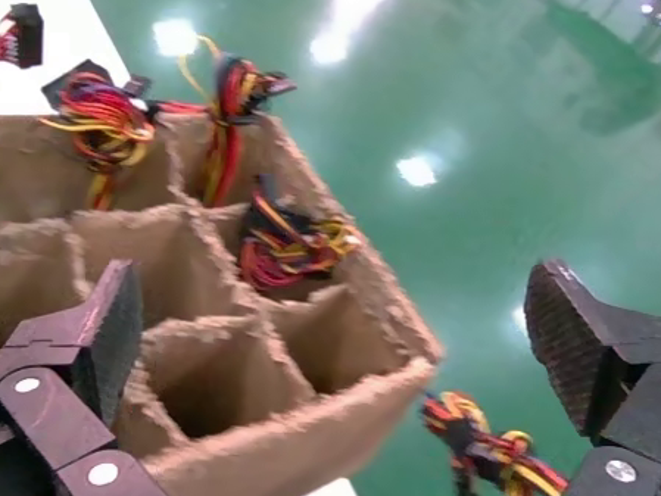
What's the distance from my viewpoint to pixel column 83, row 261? 42.4 cm
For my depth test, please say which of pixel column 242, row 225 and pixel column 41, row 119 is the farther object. pixel column 242, row 225
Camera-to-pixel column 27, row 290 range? 41.5 cm
